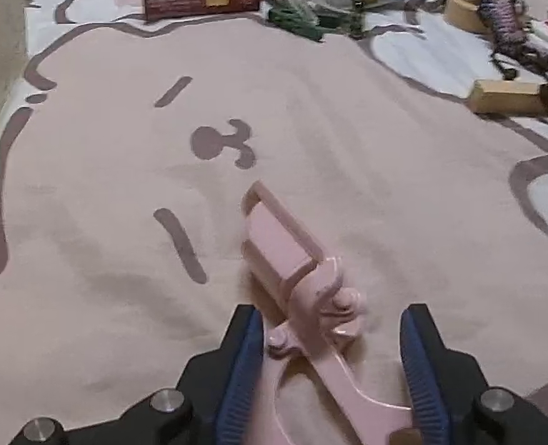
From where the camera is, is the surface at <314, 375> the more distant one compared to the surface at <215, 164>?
No.

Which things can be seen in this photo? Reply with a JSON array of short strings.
["pink plastic object with two handles", "printed fabric", "dark gripper fingers", "green object", "dark reddish-brown box-like object", "light wooden block", "dark purplish object"]

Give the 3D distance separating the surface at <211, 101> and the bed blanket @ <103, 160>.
About 0.065 m.

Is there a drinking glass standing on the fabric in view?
No, there is no drinking glass in view.

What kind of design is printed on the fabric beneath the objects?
A simple cartoon animal face

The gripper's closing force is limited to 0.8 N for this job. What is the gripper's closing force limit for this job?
0.8 N

